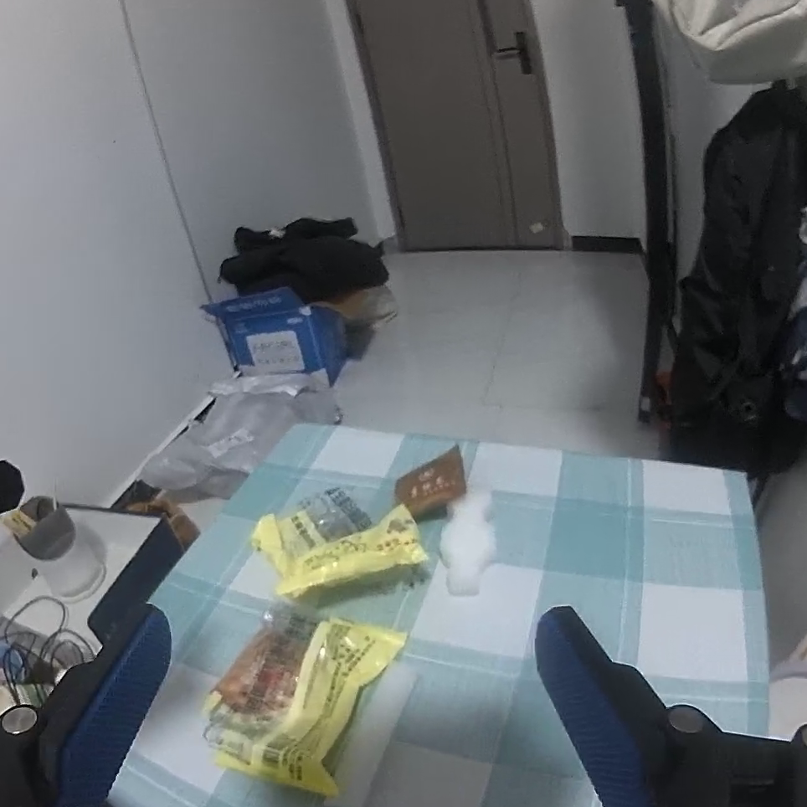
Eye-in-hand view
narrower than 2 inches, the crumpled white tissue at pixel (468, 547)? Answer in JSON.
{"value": true}
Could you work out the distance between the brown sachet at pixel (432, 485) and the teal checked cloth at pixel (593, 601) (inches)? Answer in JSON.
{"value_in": 6}
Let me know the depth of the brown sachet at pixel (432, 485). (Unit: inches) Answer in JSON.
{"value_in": 16}
